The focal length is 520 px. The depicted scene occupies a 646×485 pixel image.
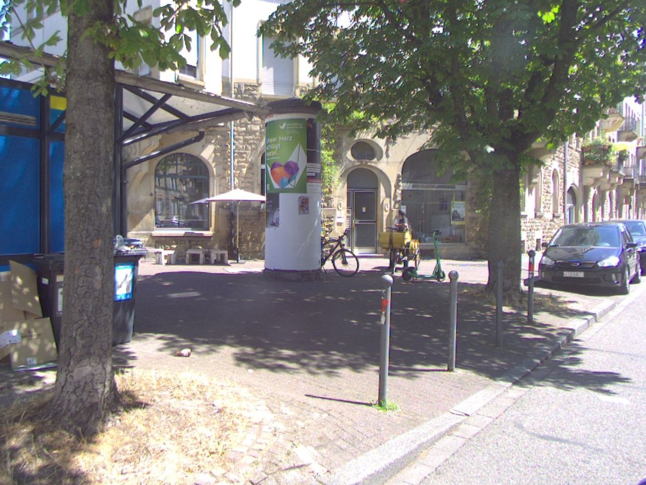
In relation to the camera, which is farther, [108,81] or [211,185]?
[211,185]

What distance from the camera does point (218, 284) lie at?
10.7 m

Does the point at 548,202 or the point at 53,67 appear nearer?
the point at 53,67

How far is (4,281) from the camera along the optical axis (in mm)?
4544

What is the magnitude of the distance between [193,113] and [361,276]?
23.0ft

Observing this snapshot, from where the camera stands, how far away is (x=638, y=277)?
14.9 meters

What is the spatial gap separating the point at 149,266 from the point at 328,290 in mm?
5864

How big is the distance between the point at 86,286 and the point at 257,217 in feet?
39.1

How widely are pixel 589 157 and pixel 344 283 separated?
25285 mm

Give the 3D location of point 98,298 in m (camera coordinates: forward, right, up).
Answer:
(5.16, -2.34, -0.56)

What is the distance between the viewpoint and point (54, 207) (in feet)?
17.3

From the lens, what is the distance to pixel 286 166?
39.1ft

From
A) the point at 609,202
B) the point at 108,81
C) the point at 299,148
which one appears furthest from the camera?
the point at 609,202

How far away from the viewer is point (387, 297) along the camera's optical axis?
9.52 meters

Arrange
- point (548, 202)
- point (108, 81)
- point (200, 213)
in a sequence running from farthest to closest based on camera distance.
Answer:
1. point (548, 202)
2. point (200, 213)
3. point (108, 81)

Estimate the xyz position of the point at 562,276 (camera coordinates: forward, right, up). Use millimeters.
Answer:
(12966, 5454, -742)

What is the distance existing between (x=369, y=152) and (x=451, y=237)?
5.11 metres

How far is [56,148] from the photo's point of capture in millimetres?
5238

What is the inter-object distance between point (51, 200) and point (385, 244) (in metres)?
9.74

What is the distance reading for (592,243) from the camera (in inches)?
518

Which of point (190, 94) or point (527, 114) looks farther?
point (527, 114)

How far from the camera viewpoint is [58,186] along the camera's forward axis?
5293mm

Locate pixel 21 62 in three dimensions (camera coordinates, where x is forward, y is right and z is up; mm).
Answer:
(3060, -1945, 1120)
